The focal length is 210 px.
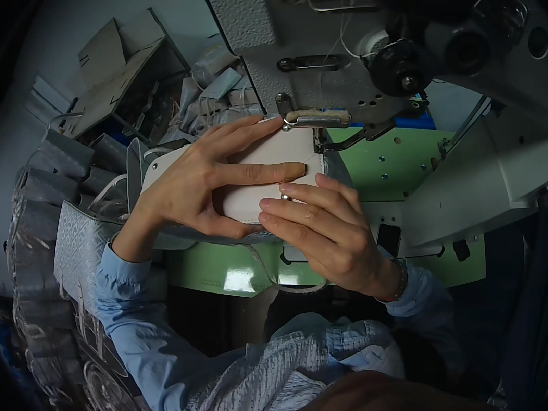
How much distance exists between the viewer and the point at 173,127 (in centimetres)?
189.2

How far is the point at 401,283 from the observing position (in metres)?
0.215

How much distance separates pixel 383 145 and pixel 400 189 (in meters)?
0.174

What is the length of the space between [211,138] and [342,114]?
14.3cm

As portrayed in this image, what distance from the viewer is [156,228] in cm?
21.2

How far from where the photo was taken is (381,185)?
24.44 inches

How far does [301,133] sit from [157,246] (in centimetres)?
51.3

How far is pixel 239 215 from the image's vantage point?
21.4 centimetres

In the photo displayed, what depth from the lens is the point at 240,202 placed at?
216 millimetres

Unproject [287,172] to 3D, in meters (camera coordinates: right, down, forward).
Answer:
(0.012, -0.030, 0.187)

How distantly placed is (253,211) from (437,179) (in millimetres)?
387

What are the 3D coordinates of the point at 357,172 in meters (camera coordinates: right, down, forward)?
(0.272, -0.108, 0.646)

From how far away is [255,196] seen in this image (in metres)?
0.214

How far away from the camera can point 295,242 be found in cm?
16.9

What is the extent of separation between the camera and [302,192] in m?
0.177

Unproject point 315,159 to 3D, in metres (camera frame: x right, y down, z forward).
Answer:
(0.039, -0.044, 0.194)
